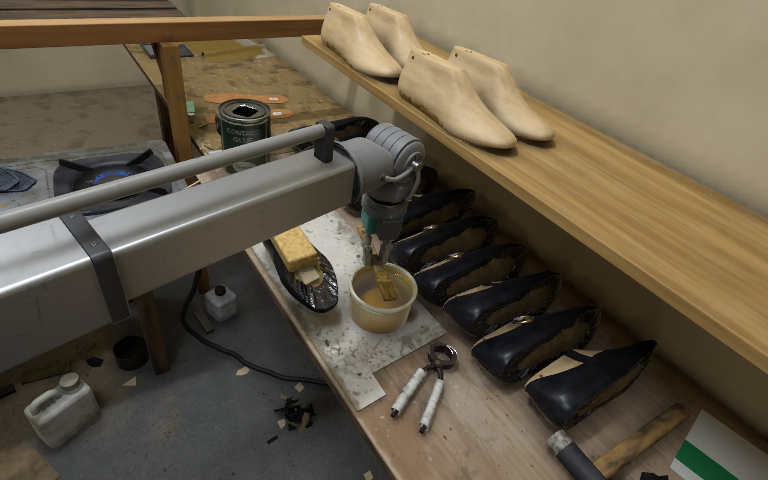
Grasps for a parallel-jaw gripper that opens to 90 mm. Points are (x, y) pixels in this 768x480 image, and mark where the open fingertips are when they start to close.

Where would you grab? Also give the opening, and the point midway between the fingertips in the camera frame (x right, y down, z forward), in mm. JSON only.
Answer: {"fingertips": [[406, 374], [447, 397]], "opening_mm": 71, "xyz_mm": [66, 225, 713]}

